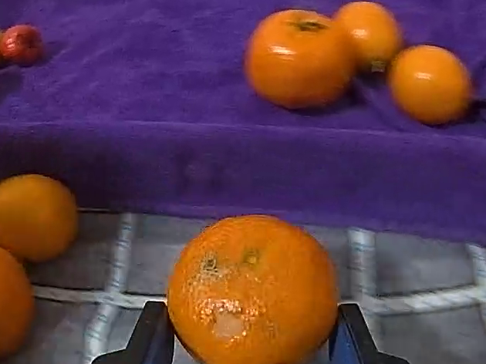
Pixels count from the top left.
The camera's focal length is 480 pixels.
| the little red fruit at <21, 45> z-depth | 231 millimeters |
| the large orange at <252, 284> grip opening | 39 millimeters |
| the purple towel at <197, 135> z distance from camera | 150 millimeters |
